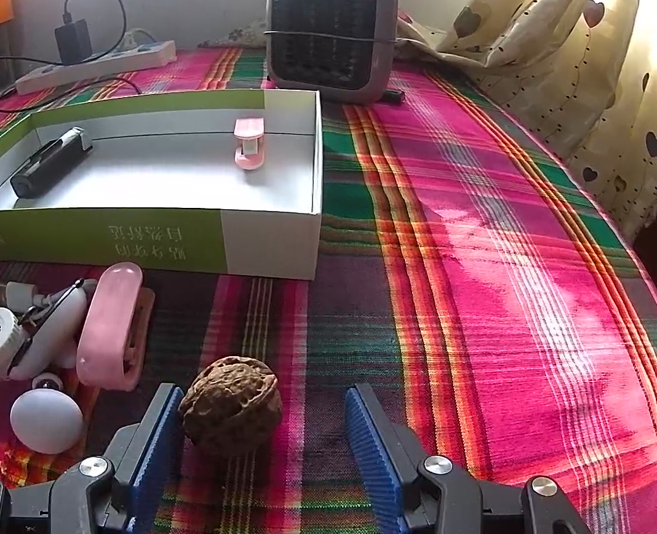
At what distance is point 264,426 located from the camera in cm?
10.0

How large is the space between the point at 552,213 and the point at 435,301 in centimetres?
14.7

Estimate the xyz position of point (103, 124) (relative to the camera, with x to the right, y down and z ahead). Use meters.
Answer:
(-0.168, -0.116, 0.241)

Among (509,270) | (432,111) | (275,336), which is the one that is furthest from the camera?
(432,111)

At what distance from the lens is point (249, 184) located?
8.33 inches

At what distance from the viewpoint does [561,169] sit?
0.303m

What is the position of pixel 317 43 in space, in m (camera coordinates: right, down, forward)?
(-0.001, -0.195, 0.290)

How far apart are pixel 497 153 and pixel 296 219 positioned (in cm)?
23.7

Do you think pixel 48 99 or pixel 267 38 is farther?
pixel 48 99

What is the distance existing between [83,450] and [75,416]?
0.053 ft

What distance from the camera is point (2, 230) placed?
134 mm

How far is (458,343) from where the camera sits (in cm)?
14.8

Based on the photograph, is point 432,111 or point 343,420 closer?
point 343,420

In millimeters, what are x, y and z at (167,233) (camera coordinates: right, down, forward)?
(-64, -14, 142)

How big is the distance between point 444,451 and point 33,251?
7.94 inches

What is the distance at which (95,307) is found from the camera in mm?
113

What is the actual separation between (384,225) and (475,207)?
0.071 metres

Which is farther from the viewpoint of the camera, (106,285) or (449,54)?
(449,54)

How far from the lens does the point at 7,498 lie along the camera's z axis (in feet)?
0.148

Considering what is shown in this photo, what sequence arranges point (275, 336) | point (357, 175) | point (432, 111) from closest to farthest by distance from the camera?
1. point (275, 336)
2. point (357, 175)
3. point (432, 111)

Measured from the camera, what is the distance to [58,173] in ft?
0.670

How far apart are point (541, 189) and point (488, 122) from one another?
0.128m

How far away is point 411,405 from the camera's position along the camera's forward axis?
12.7 cm
